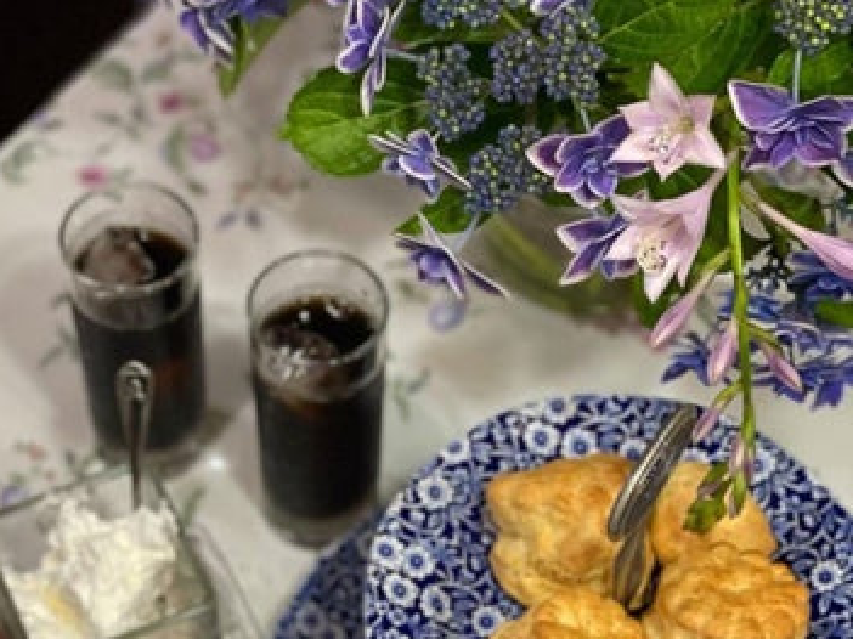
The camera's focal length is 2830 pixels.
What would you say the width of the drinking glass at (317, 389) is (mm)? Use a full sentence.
The drinking glass at (317, 389) is roughly 52 mm across.

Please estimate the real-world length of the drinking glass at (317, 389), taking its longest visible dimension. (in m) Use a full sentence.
The longest measurement of the drinking glass at (317, 389) is around 0.118 m.

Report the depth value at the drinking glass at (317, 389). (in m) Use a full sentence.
The camera is separated from the drinking glass at (317, 389) by 1.117 m.

